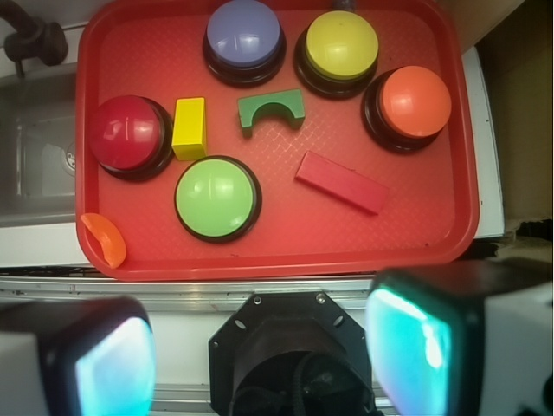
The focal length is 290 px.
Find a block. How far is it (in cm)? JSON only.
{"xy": [341, 183], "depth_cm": 27.6}
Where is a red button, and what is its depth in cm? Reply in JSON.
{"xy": [129, 134], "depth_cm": 26.1}
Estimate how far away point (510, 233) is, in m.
0.292
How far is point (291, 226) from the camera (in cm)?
29.1
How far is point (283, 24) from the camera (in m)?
0.296
